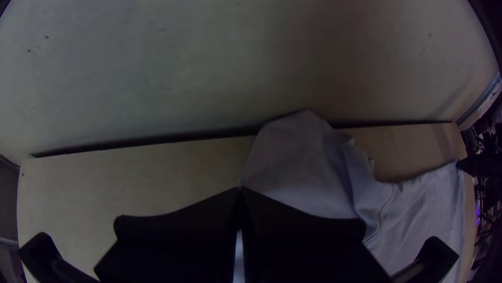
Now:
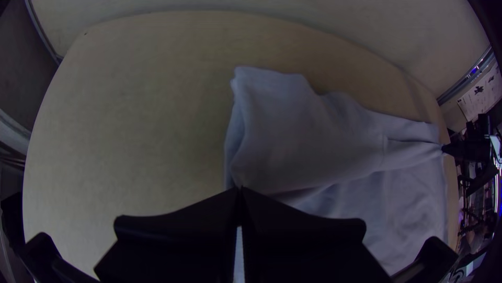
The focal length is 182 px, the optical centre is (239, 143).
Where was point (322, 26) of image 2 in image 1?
[339, 112]
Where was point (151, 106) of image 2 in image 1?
out of view
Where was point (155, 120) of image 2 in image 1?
out of view
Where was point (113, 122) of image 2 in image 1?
out of view
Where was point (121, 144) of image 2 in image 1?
out of view
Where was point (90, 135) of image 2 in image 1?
out of view
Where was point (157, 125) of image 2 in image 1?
out of view
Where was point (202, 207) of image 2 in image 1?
on the gripper
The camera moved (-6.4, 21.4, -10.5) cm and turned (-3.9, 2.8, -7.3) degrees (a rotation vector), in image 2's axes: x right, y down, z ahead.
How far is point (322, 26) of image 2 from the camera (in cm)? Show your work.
Match in image 1: (339, 112)
Lens distortion: too large to triangulate
Depth by eye ≈ 29.7 cm
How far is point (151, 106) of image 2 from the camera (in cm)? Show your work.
Match in image 1: out of view, so can't triangulate
Depth by eye ≈ 17.7 cm
